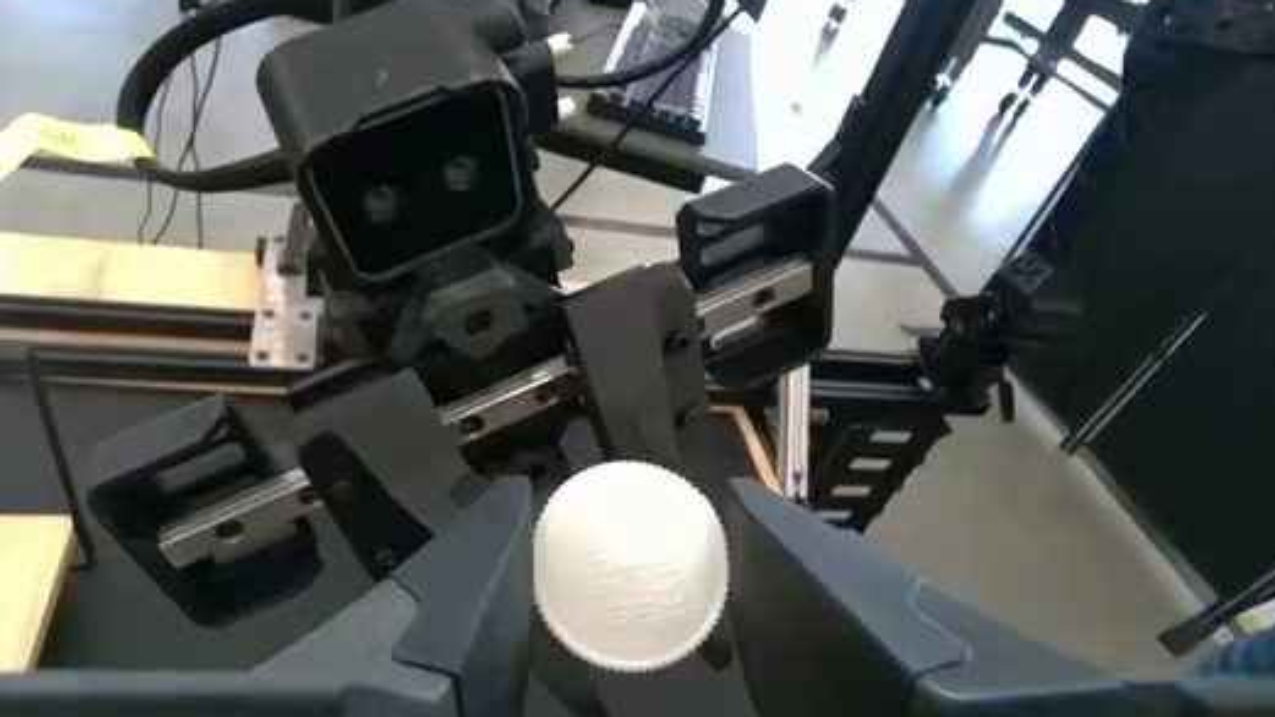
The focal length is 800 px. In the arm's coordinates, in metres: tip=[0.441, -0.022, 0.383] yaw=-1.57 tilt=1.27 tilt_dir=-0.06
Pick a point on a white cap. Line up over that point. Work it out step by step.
White cap: at (627, 564)
Going straight down, the gripper lands at: (627, 523)
Gap right in the image: about -0.003 m
Gap up in the image: about -0.013 m
Image right, in the arm's axes = (cos(yaw), sin(yaw)) = (cos(-1.57), sin(-1.57)) = (0.001, -1.000)
Image up, in the arm's axes = (-sin(yaw), cos(yaw)) = (1.000, 0.001)
Move = gap right * image right + gap up * image up = -0.003 * (0.001, -1.000) + (-0.013) * (1.000, 0.001) = (-0.013, 0.003) m
Target = tip + move = (0.441, -0.022) + (-0.013, 0.003) = (0.428, -0.019) m
Length of the move = sqrt((-0.013)^2 + 0.003^2) = 0.013 m
Lined up before the move (within 0.02 m)? 0.013 < 0.02, so yes
